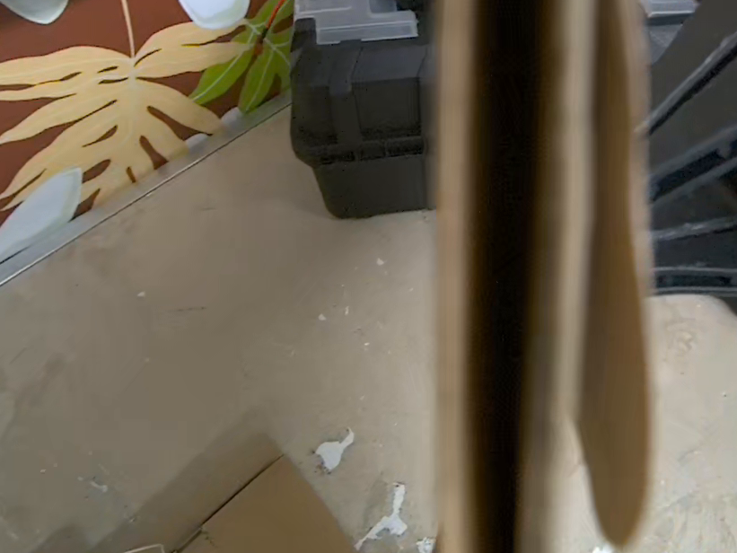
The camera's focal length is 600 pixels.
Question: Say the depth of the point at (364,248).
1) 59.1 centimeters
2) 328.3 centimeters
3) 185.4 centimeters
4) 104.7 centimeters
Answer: 1)

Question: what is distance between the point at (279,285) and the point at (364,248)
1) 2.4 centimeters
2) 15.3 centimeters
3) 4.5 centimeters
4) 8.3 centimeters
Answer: 4)

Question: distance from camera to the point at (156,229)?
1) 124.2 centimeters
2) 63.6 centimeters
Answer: 2)

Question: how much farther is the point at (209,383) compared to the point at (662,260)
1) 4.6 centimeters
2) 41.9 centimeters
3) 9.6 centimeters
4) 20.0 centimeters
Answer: 2)

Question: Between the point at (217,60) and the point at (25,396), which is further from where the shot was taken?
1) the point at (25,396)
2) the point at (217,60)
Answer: 2)

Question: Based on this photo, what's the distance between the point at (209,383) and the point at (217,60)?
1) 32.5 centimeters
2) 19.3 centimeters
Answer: 1)

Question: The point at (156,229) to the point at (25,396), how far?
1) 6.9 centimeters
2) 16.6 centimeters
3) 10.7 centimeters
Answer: 2)

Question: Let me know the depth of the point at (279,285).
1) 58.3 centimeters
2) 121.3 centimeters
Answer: 1)

